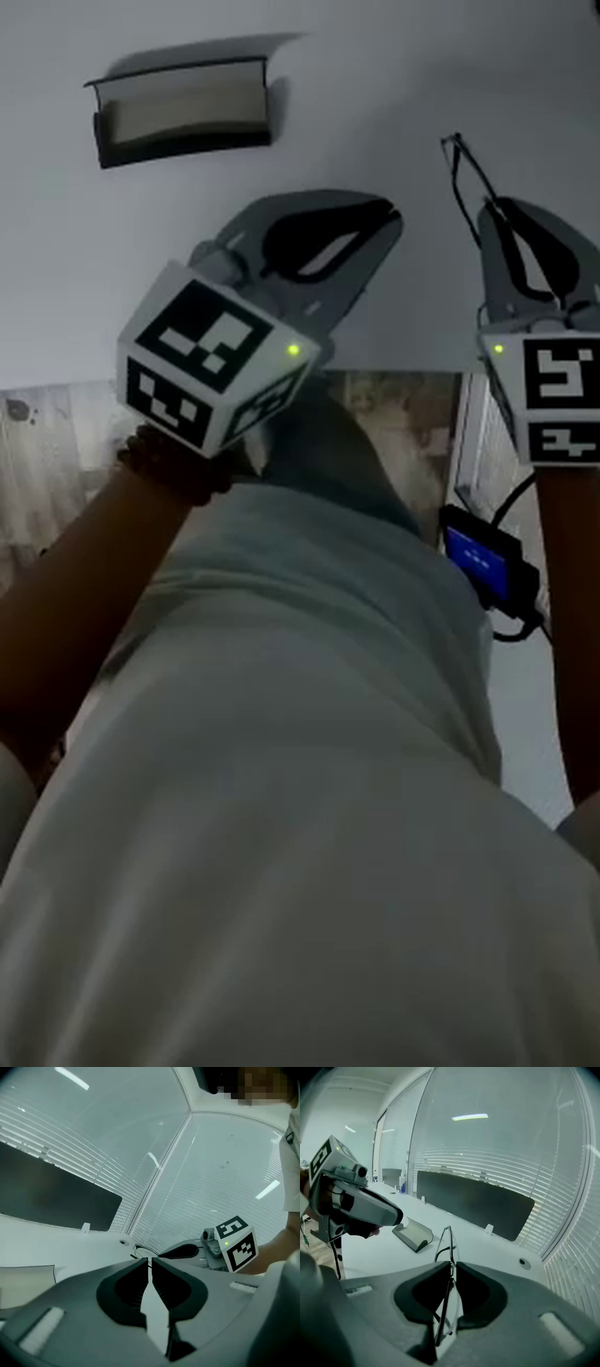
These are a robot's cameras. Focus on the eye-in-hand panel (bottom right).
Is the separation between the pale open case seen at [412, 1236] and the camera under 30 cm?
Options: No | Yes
No
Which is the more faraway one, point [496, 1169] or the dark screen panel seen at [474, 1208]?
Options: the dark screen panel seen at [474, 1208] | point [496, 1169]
the dark screen panel seen at [474, 1208]
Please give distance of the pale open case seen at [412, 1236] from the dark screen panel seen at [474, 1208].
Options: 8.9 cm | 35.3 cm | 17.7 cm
35.3 cm
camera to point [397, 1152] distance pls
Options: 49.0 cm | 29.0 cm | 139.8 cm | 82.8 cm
82.8 cm
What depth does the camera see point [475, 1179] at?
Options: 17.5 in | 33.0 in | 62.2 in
17.5 in
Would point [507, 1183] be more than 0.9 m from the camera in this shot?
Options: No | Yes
No
